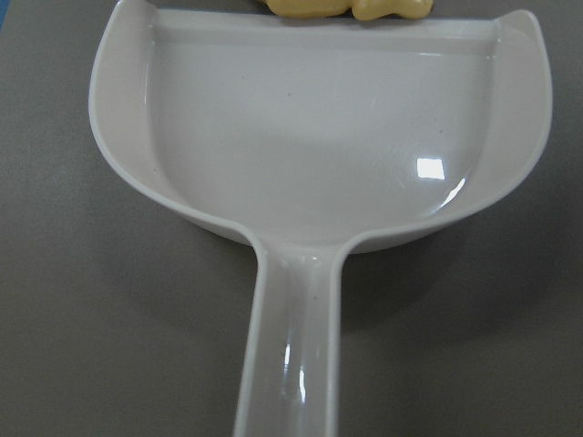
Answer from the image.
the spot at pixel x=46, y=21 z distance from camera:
28 centimetres.
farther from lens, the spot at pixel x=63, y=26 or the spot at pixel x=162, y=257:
The spot at pixel x=63, y=26.
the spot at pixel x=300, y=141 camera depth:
24 centimetres.
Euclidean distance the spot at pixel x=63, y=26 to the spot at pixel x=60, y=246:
15 centimetres.
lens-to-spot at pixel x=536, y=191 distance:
23 centimetres.
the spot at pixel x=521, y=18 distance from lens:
24 centimetres.
